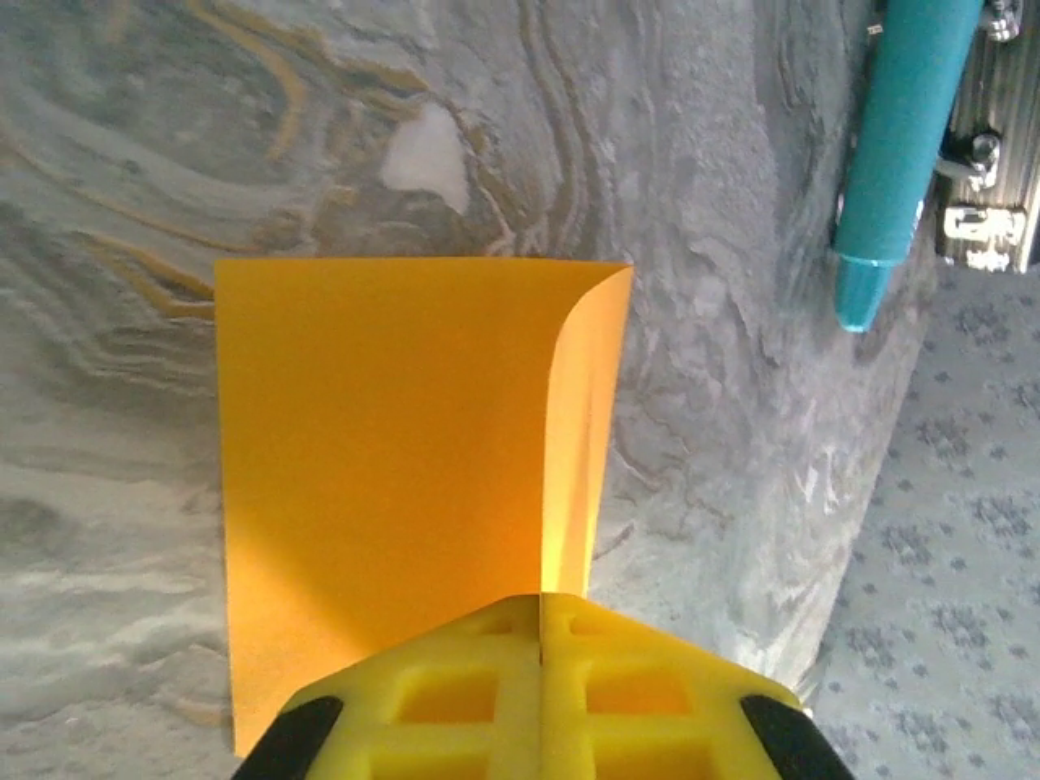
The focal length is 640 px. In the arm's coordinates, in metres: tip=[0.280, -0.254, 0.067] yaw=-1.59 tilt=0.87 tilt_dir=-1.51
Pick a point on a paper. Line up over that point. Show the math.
Paper: at (390, 439)
Spot straight below the gripper: (414, 555)
Offset right in the image ≈ 0.001 m
Offset up in the image ≈ 0.021 m
Image right, in the arm's axes = (cos(yaw), sin(yaw)) = (cos(-1.59), sin(-1.59)) = (-0.019, -1.000)
Image up, in the arm's axes = (-sin(yaw), cos(yaw)) = (1.000, -0.019)
Move = offset right × image right + offset up × image up = 0.001 × (-0.019, -1.000) + 0.021 × (1.000, -0.019) = (0.021, -0.001) m
Goal = tip + move = (0.280, -0.254) + (0.021, -0.001) = (0.301, -0.255) m
Distance to move = √(0.021² + (-0.001)²) = 0.021 m
Lined up before the move (within 0.02 m)? 0.021 ≥ 0.02, so no
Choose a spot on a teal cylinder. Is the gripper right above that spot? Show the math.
Teal cylinder: at (910, 130)
Spot straight below the gripper: (414, 555)
Offset right in the image ≈ 0.267 m
Offset up in the image ≈ 0.068 m
Image right, in the arm's axes = (cos(yaw), sin(yaw)) = (cos(-1.59), sin(-1.59)) = (-0.019, -1.000)
Image up, in the arm's axes = (-sin(yaw), cos(yaw)) = (1.000, -0.019)
Move = offset right × image right + offset up × image up = 0.267 × (-0.019, -1.000) + 0.068 × (1.000, -0.019) = (0.063, -0.268) m
Goal = tip + move = (0.280, -0.254) + (0.063, -0.268) = (0.343, -0.522) m
Distance to move = √(0.063² + (-0.268)²) = 0.275 m
Lined up (within 0.02 m)? 0.275 ≥ 0.02, so no
